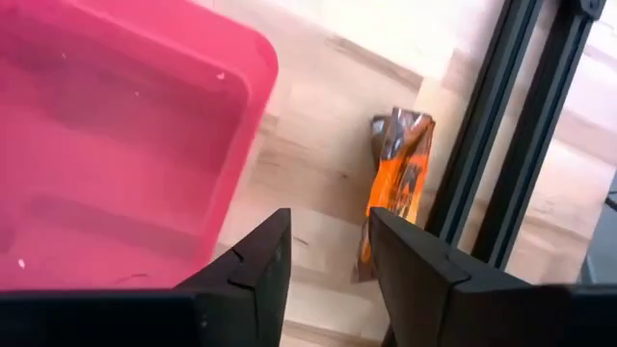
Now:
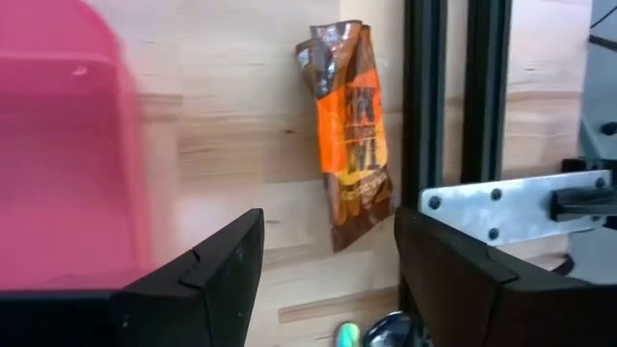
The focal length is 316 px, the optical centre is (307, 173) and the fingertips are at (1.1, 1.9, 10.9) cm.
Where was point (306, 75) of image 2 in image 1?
[374, 140]
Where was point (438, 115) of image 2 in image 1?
[465, 207]
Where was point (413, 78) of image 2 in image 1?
[453, 173]
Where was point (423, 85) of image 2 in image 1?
[460, 181]
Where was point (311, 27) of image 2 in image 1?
[395, 108]
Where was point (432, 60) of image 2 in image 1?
[473, 165]
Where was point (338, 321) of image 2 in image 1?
out of view
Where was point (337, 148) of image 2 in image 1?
[382, 203]
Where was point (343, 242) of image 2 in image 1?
[359, 278]
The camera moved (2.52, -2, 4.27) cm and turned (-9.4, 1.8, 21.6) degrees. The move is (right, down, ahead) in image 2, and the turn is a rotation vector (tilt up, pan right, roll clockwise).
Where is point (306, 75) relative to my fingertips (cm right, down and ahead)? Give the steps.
In image 1: (374, 140)
Lens distortion: small
Without the rotation = (374, 140) rotated by (9.4, -1.8, -21.6) degrees = (339, 66)
Parallax in x = 339 − 306 = 33 px
Pixels from centre = 339 − 307 = 32 px
Depth = (focal length × move right − pixels from centre × move ahead) ÷ parallax = (316 × 2.52 − 32 × 4.27) ÷ 33 = (796.32 − 136.64) ÷ 33 = 659.68 ÷ 33 = 20.0 cm
Right of the camera = (x − centre x) × depth ÷ focal length = (306 − 307) × 20.0 ÷ 316 = -0.1 cm
Down from the camera = (y − centre y) × depth ÷ focal length = (75 − 173) × 20.0 ÷ 316 = -6.2 cm
From the fingertips = (right, down, depth) − fingertips = (-0.1, -6.2, 20.0) − (1.1, 1.9, 10.9) = (-1.2, -8.1, 9.1) cm
Between the fingers? no
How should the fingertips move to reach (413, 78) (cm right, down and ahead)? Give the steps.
In image 1: (453, 173)
Lens distortion: small, but the point shifts too little to triangulate reliably
Estimated depth ≈ 21.8 cm
Right of the camera = (x − centre x) × depth ÷ focal length = (413 − 307) × 21.8 ÷ 316 = 7.3 cm
Down from the camera = (y − centre y) × depth ÷ focal length = (78 − 173) × 21.8 ÷ 316 = -6.6 cm
From the fingertips = (right, down, depth) − fingertips = (7.3, -6.6, 21.8) − (1.1, 1.9, 10.9) = (6.2, -8.5, 10.9) cm
Between the fingers? no
